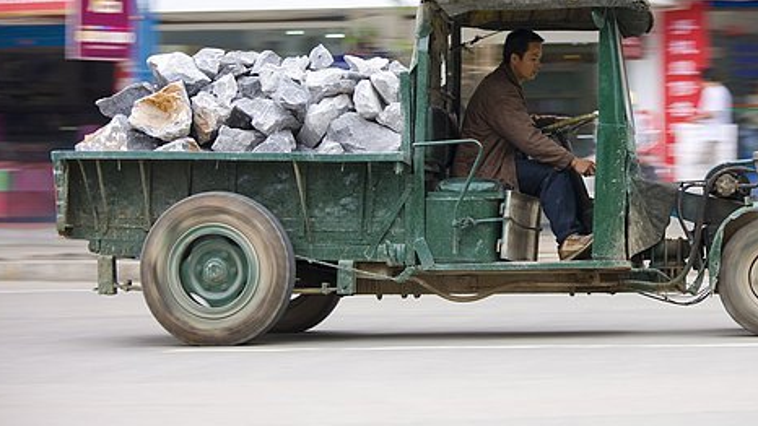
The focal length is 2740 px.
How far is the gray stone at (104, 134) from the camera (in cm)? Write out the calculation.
Endpoints: (75, 145), (127, 145)
Physical size ≈ 30.7 cm
Apparent size = 127 − 75 = 52 px
Distance = focal length × physical size / apparent size = 2740 × 30.7 / 52 = 1617.7 cm
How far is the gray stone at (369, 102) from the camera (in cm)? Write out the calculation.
Endpoints: (367, 79), (367, 119)
Physical size ≈ 23.5 cm
Apparent size = 119 − 79 = 40 px
Distance = focal length × physical size / apparent size = 2740 × 23.5 / 40 = 1609.8 cm
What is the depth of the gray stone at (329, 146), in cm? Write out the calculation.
Endpoints: (314, 149), (345, 150)
Physical size ≈ 17.5 cm
Apparent size = √((345 − 314)² + (150 − 149)²) = 31 px
Distance = focal length × physical size / apparent size = 2740 × 17.5 / 31 = 1546.8 cm
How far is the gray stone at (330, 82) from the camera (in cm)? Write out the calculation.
Endpoints: (304, 86), (354, 74)
Physical size ≈ 30.3 cm
Apparent size = √((354 − 304)² + (86 − 74)²) = 51 px
Distance = focal length × physical size / apparent size = 2740 × 30.3 / 51 = 1627.9 cm
